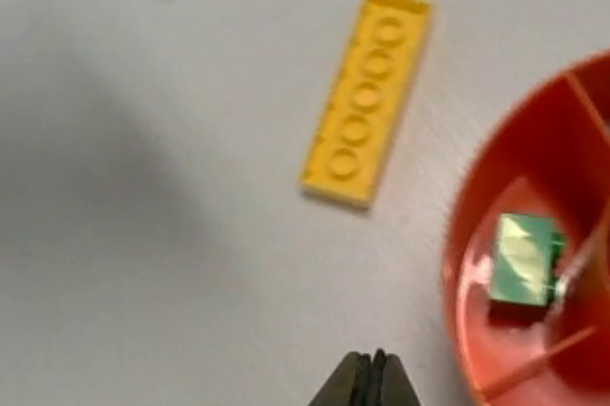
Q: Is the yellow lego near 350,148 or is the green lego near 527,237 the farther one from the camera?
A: The farther one is the yellow lego.
